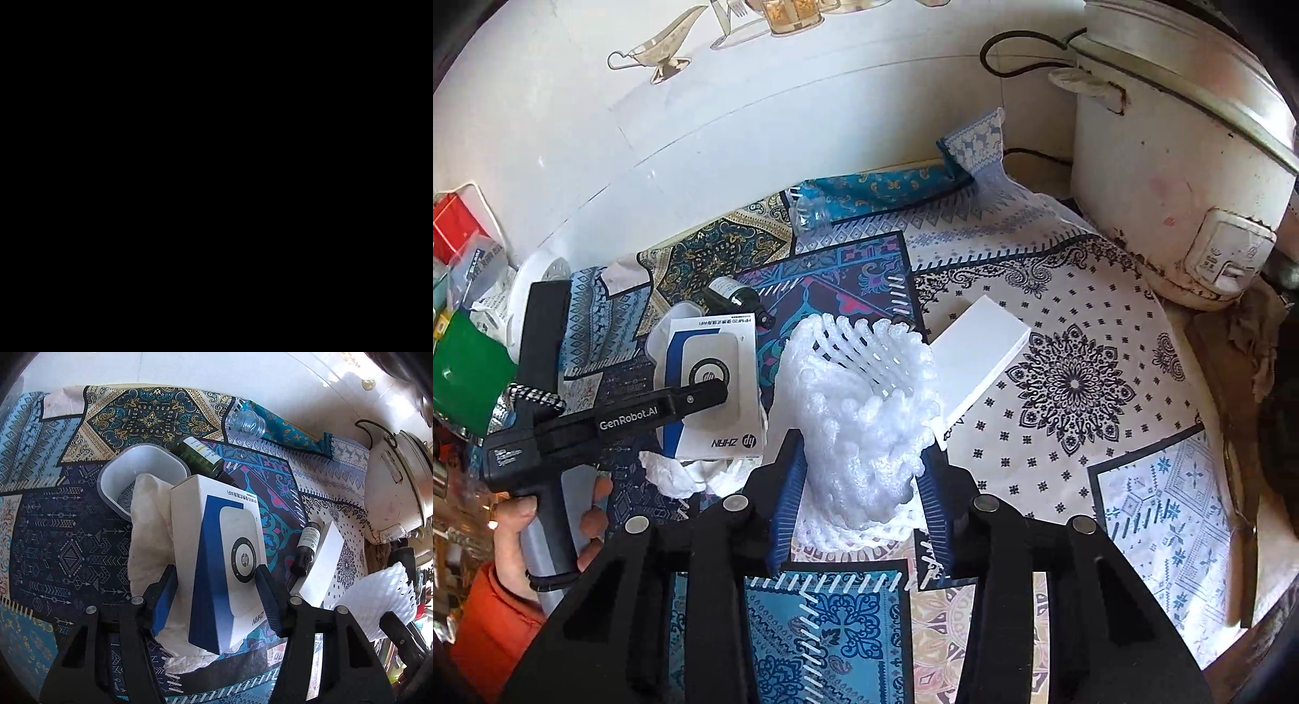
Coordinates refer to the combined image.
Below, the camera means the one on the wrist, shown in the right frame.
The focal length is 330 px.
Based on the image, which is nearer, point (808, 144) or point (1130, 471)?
point (1130, 471)

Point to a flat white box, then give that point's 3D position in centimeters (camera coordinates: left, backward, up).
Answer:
(980,357), at (-8.8, -22.7, 0.1)

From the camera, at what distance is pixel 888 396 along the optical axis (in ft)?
0.400

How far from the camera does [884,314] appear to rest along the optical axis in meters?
0.290

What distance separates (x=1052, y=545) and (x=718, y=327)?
258 millimetres

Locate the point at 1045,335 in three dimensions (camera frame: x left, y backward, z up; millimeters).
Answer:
(-153, -239, 18)

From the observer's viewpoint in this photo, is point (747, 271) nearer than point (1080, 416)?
No

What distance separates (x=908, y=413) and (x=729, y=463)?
15.9cm

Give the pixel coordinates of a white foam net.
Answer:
(860, 390)

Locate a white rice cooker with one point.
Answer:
(1163, 163)

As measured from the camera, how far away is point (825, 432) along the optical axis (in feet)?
0.365

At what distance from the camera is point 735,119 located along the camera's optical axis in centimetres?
28.3

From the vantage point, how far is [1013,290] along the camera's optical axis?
268 mm

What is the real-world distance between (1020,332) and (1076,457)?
0.101 metres

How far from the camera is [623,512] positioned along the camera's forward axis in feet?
0.817

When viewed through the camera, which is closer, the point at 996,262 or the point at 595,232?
the point at 996,262

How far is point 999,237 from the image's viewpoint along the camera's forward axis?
306 millimetres

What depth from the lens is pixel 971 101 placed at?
0.886 ft

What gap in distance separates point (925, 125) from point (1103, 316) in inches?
10.70

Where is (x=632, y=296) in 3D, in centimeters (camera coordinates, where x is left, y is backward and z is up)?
(35.3, -43.3, 9.7)
